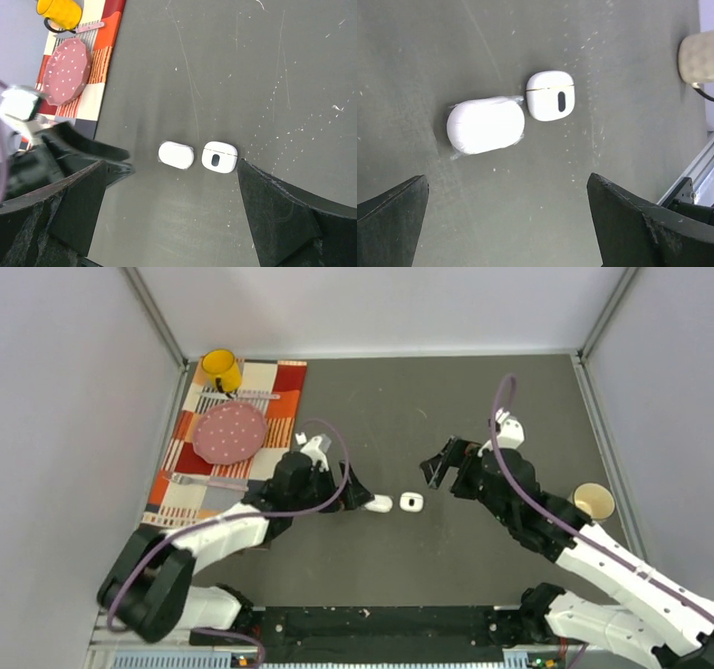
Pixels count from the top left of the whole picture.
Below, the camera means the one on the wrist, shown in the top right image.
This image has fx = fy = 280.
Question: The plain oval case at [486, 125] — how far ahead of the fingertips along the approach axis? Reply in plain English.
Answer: The gripper's remaining advance to be level with the plain oval case at [486, 125] is 6.2 cm.

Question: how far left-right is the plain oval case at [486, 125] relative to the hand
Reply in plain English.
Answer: The sideways correction needed to align the end effector with the plain oval case at [486, 125] is 1.5 cm left.

